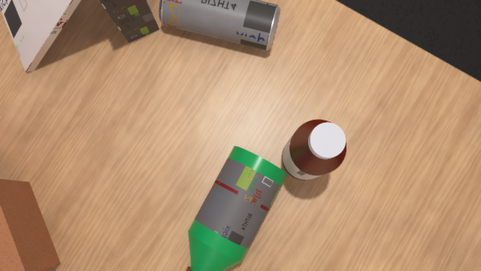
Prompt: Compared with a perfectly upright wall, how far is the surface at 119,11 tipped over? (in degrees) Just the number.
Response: 0

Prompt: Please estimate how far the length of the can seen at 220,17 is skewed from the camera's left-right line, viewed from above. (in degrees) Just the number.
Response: 14

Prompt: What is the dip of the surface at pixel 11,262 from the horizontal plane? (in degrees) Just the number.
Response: 0

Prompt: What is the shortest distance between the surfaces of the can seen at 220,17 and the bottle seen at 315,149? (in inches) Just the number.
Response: 4.1

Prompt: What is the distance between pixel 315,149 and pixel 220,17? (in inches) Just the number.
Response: 8.3

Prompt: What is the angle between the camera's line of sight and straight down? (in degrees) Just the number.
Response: 8

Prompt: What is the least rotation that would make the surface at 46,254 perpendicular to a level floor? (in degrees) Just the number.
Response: 0

